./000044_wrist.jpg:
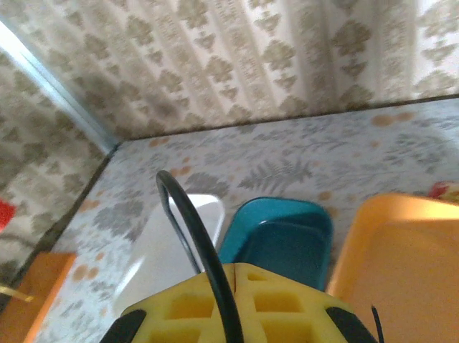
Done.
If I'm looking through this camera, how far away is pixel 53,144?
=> 808 millimetres
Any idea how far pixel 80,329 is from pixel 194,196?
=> 332 millimetres
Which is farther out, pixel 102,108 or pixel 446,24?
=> pixel 102,108
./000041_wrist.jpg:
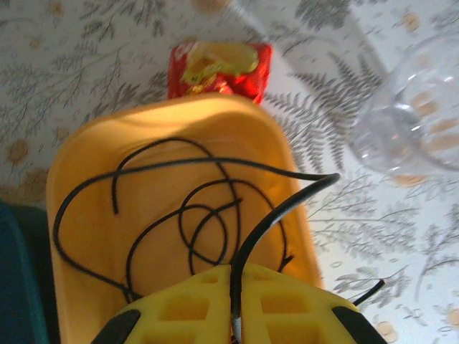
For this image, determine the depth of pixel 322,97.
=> 251 millimetres
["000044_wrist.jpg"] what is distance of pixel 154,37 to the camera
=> 622 millimetres
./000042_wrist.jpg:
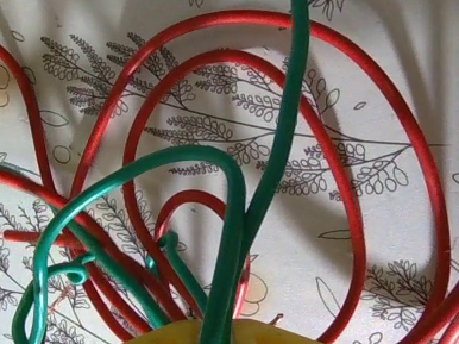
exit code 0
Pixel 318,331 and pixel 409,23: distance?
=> 82 millimetres
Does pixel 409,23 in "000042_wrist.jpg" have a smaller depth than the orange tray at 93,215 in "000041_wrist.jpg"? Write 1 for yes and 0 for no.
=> 1
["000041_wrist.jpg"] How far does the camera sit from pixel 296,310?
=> 71 millimetres
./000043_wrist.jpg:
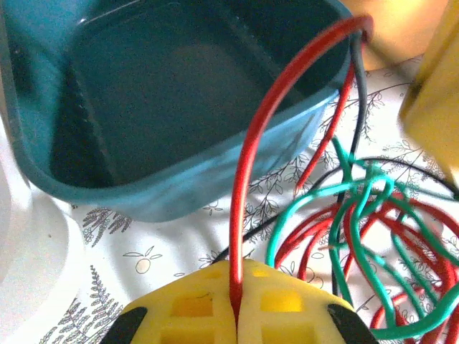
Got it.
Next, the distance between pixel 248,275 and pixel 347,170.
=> 87 millimetres
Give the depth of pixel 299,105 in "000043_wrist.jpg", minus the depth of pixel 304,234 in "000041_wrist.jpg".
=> -62 millimetres
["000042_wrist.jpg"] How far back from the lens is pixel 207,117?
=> 125 millimetres
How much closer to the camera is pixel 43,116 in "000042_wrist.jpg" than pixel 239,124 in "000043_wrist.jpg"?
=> 48 millimetres
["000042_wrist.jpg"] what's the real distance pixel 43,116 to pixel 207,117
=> 53 millimetres
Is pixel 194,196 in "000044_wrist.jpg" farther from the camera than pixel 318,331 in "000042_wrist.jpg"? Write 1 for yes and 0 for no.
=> 1
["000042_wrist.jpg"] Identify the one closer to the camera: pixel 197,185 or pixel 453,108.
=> pixel 453,108
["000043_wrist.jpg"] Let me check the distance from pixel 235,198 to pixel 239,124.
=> 131 millimetres
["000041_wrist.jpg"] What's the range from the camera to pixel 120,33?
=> 269 millimetres
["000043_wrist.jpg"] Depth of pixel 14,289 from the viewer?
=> 102 millimetres
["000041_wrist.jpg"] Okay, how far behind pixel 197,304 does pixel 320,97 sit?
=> 179 millimetres
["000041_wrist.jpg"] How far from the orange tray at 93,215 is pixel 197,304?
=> 170 millimetres
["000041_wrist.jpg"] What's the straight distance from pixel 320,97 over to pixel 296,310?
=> 216 millimetres
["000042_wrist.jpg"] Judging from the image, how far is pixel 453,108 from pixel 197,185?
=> 66 millimetres
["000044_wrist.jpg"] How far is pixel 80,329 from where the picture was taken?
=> 527 millimetres
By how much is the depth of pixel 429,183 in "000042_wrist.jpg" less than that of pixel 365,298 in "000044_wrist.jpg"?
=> 267 millimetres
